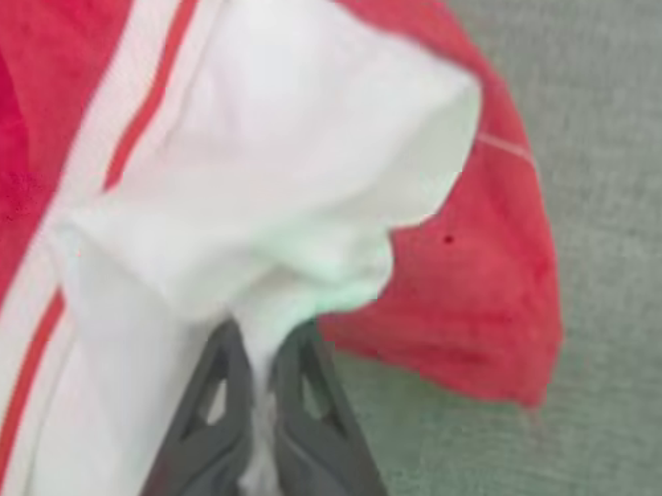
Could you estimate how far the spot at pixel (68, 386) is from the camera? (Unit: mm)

Estimated at 131mm.

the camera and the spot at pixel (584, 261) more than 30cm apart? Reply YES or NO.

NO.

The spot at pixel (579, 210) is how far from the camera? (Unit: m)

It's about 0.152m away.

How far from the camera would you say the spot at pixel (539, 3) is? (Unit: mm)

160mm, roughly.

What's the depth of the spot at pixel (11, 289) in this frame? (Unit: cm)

That's 13.4cm.

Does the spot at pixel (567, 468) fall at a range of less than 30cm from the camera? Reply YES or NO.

YES.

